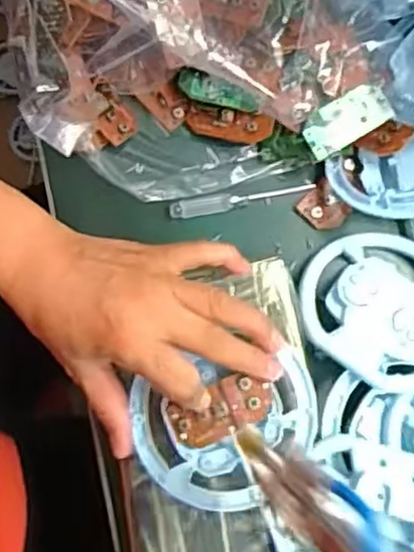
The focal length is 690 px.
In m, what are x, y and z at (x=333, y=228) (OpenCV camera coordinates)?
(0.086, -0.034, 0.477)

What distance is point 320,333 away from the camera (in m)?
0.450

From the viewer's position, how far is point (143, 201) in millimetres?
466

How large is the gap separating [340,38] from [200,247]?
173 millimetres

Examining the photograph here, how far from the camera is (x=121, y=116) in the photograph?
1.542ft

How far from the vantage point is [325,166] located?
1.533 ft

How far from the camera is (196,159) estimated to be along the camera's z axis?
472mm

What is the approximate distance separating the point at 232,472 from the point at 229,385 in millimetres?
48

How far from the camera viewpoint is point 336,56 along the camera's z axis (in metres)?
0.460

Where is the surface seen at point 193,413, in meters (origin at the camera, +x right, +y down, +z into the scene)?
(-0.008, 0.078, 0.415)

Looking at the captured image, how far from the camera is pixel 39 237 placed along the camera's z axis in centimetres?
38.7

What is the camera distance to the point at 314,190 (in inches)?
18.79

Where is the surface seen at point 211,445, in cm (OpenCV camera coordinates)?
(0.1, 9.8, 42.3)

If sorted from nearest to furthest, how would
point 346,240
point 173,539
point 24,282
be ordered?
point 24,282, point 173,539, point 346,240

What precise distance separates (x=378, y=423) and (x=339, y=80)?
22.1 centimetres

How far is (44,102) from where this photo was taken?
0.401 m

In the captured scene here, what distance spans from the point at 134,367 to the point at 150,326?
0.074ft

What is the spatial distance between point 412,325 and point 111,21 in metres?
0.271

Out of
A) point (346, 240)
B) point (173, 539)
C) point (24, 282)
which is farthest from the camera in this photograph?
point (346, 240)

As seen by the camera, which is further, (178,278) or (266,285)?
(266,285)

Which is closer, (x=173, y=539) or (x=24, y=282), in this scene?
(x=24, y=282)

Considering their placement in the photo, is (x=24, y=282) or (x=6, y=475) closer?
(x=24, y=282)

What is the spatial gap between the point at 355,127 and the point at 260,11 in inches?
3.89
